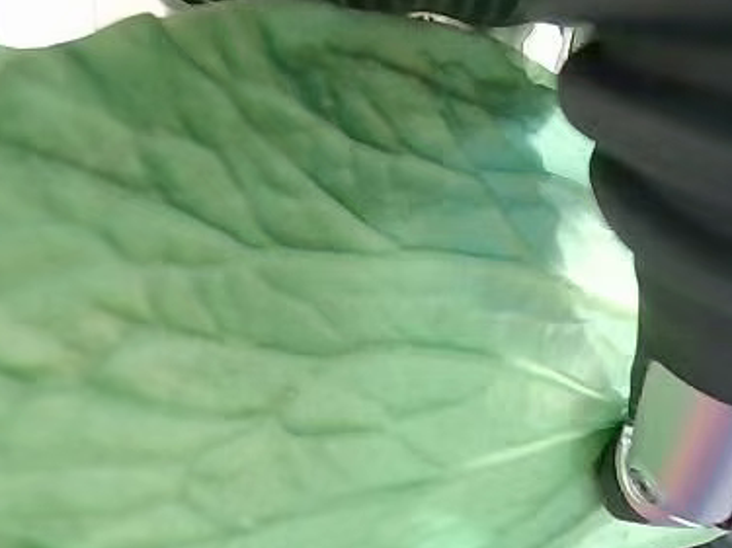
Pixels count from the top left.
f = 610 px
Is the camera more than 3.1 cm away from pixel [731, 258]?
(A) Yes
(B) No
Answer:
(A) Yes
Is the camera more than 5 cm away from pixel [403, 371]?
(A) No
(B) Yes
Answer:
(B) Yes
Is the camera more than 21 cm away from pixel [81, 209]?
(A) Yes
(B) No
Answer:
(B) No
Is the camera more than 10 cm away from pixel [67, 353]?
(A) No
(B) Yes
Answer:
(A) No
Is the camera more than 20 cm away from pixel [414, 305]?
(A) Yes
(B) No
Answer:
(B) No
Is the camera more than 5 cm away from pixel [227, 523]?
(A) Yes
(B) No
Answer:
(A) Yes
